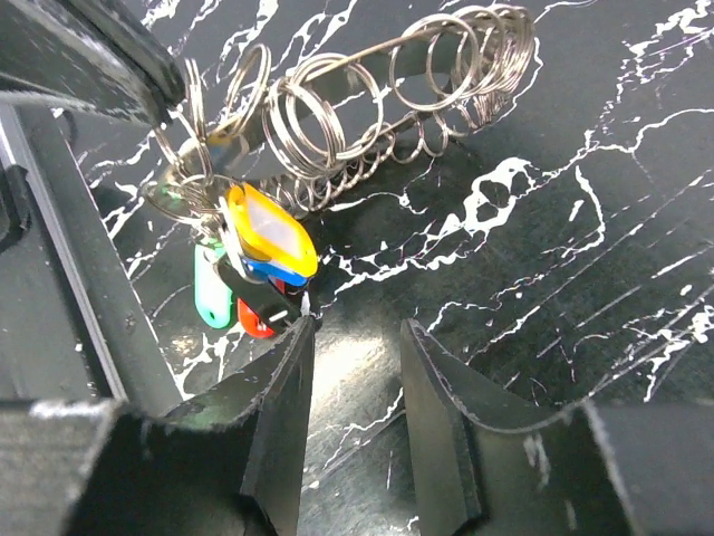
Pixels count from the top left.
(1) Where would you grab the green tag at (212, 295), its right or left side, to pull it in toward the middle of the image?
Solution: right
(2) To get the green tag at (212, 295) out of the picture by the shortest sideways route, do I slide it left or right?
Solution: left
